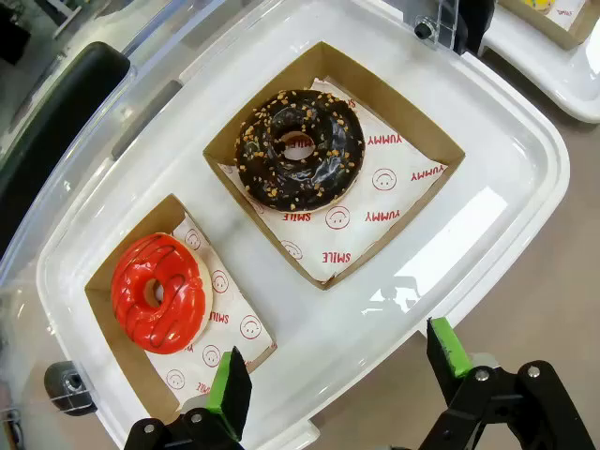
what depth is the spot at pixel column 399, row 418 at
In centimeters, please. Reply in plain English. The spot at pixel column 399, row 418 has a depth from the camera of 22.1 cm.
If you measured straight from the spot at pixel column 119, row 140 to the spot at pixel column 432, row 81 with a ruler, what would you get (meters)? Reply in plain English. As the crow flies, the spot at pixel column 119, row 140 to the spot at pixel column 432, row 81 is 0.290 m.
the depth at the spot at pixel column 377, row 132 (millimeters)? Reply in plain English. The z-distance from the camera to the spot at pixel column 377, row 132 is 241 mm.
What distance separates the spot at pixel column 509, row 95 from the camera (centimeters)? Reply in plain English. From where the picture was taken, the spot at pixel column 509, row 95 is about 20.5 cm away.
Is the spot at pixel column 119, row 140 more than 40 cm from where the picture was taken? no
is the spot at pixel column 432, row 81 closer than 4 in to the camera no
